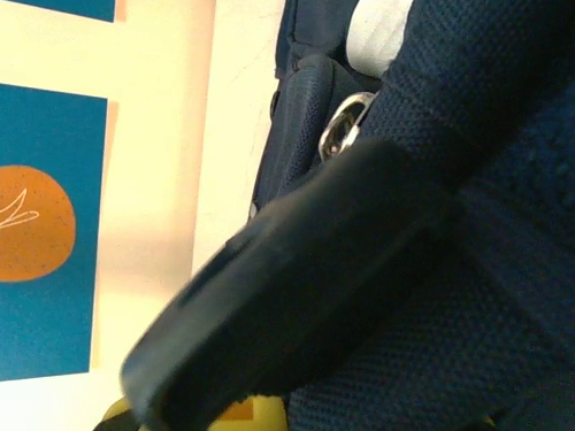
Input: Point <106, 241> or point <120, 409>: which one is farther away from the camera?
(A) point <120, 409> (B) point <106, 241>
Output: (B)
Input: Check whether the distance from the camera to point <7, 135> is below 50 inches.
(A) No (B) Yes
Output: (B)
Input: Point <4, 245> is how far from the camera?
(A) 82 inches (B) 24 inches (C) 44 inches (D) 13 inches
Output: (B)
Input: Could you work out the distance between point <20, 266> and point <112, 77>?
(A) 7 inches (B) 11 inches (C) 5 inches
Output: (B)
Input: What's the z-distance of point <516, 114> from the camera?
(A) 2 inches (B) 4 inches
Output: (A)
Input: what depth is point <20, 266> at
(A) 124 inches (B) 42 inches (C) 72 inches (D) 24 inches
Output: (D)
